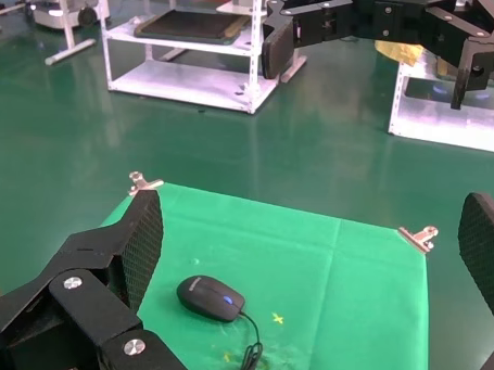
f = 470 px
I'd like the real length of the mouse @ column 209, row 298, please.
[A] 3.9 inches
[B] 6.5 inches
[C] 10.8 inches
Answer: A
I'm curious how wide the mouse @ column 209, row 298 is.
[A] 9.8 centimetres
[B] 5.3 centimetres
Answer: B
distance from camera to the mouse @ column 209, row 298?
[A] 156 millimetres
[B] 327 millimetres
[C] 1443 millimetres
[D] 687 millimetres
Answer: D
